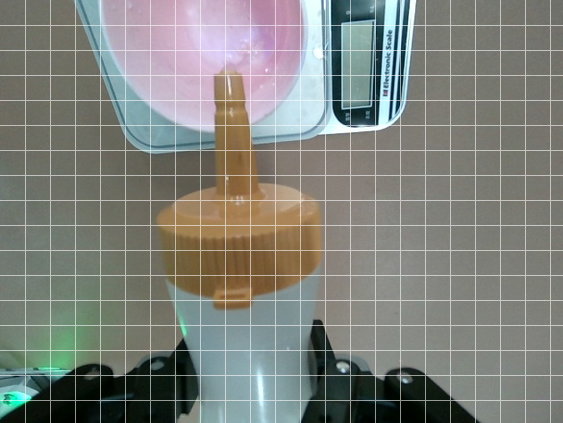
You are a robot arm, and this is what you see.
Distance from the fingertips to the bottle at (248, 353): 7 cm.
